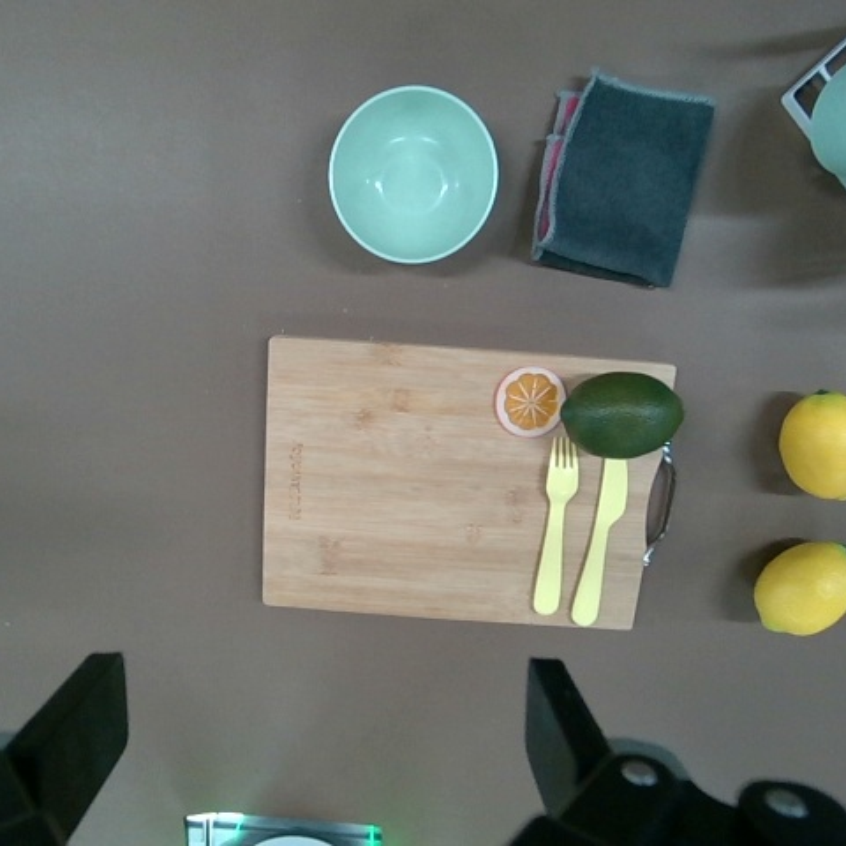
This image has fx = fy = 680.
Relative to the jaws, the side-to-side position of the cutting board at <406, 506> is 4 centimeters to the right.
From the end effector fingertips to the pale green bowl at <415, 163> it is 44 centimeters.
From the hand's current position, the orange slice at <527, 397> is to the right.
